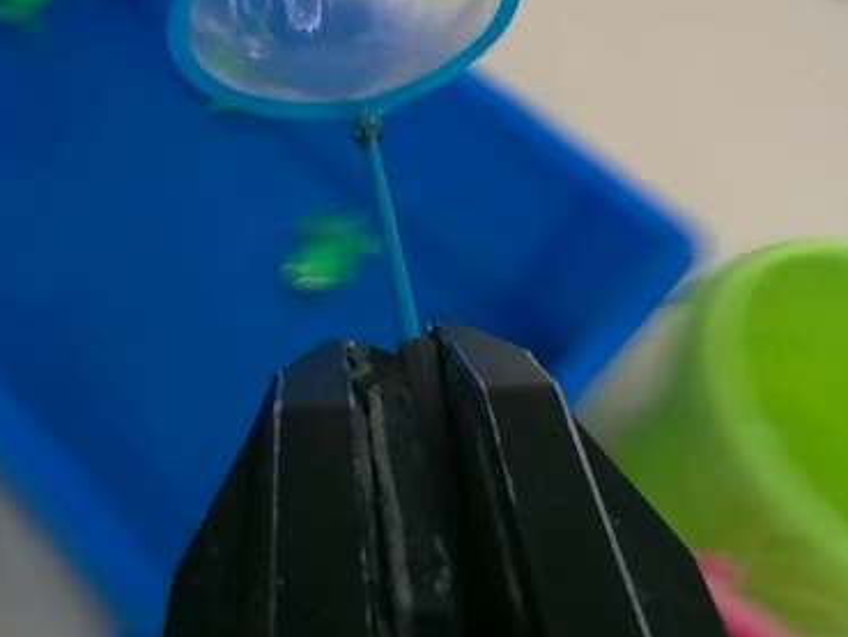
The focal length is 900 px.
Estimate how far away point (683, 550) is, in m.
0.06
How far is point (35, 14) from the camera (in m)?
0.35
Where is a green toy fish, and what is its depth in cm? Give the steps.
Pixel: (325, 265)
Edge pixels: (306, 238), (355, 280)
Apparent span = sqrt((355 - 306)**2 + (280 - 238)**2) = 65 px
Physical span ~ 2.2 cm
Distance = focal length * physical span / apparent span = 900 * 2.2 / 65 = 30.5 cm
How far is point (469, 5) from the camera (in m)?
0.20
